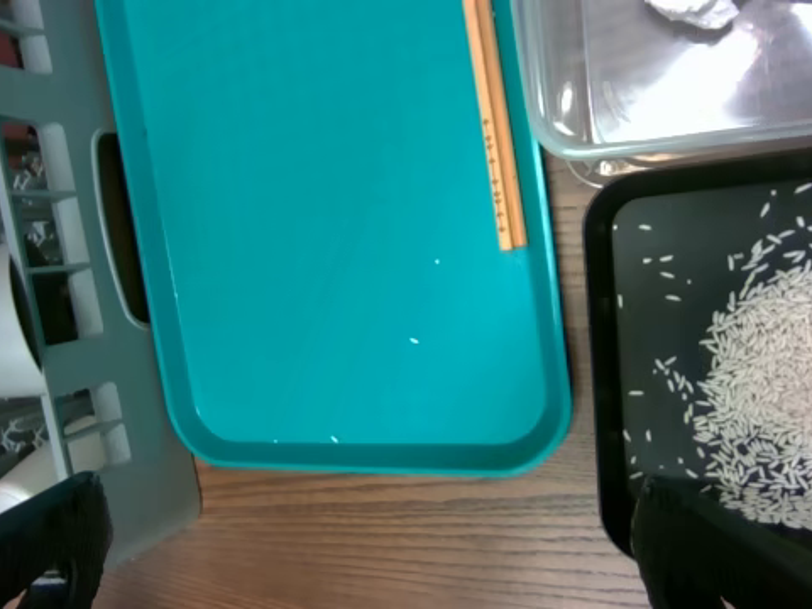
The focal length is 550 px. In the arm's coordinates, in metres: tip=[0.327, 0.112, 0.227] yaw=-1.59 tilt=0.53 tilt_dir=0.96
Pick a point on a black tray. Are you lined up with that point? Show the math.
Black tray: at (699, 202)
Going straight down, the gripper lands at: (550, 316)
Gap right in the picture ~ 0.065 m
Gap up in the picture ~ 0.059 m
Picture right, in the arm's axes = (cos(yaw), sin(yaw)) = (cos(-1.59), sin(-1.59)) = (-0.019, -1.000)
Picture up, in the arm's axes = (-sin(yaw), cos(yaw)) = (1.000, -0.019)
Move = gap right * picture right + gap up * picture up = 0.065 * (-0.019, -1.000) + 0.059 * (1.000, -0.019) = (0.058, -0.066) m
New position = tip + move = (0.327, 0.112) + (0.058, -0.066) = (0.385, 0.046) m
Length of the move = sqrt(0.058**2 + (-0.066)**2) = 0.088 m
Lined up (within 0.02 m)? 0.088 >= 0.02, so no
